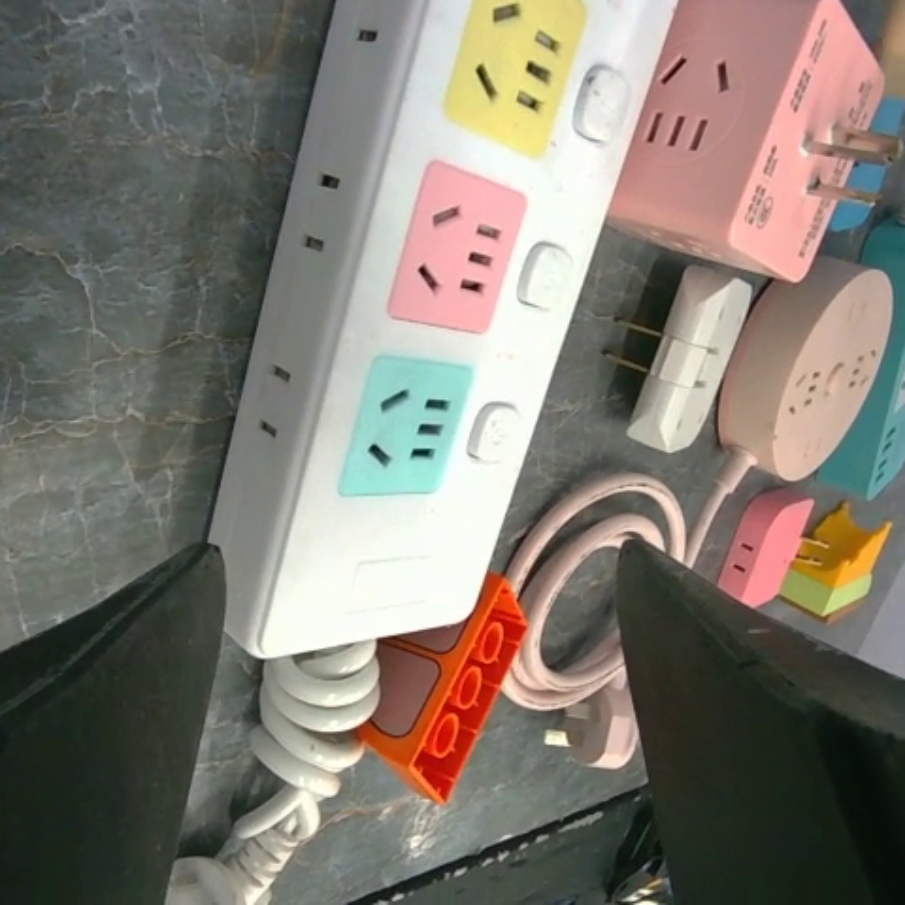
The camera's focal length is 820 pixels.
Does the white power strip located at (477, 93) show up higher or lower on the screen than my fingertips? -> higher
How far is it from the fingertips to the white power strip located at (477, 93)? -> 9.5 centimetres
